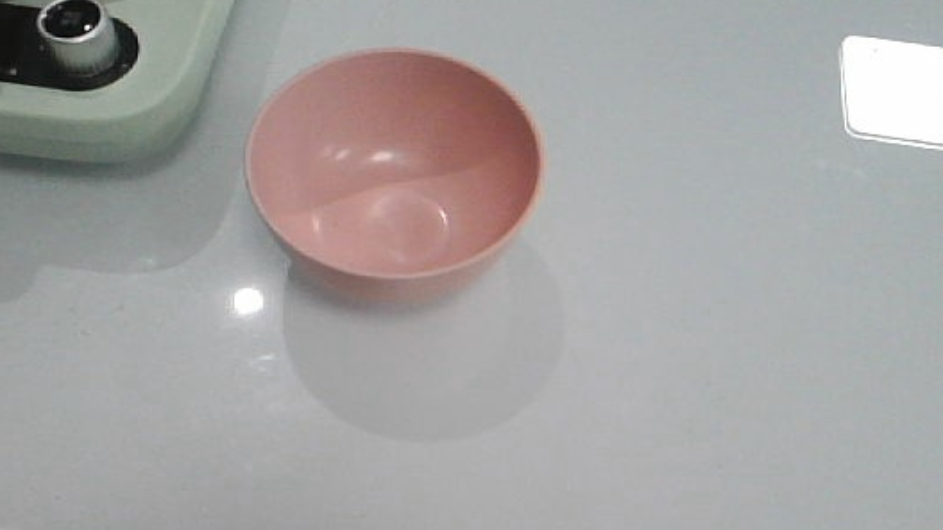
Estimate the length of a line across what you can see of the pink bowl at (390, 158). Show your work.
True span ≈ 13.3 cm
Edge pixels: (247, 164), (541, 164)
Span in pixels = 541 - 247 = 294 px
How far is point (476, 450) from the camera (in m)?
0.40
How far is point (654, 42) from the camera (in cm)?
51.2
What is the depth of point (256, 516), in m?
0.38
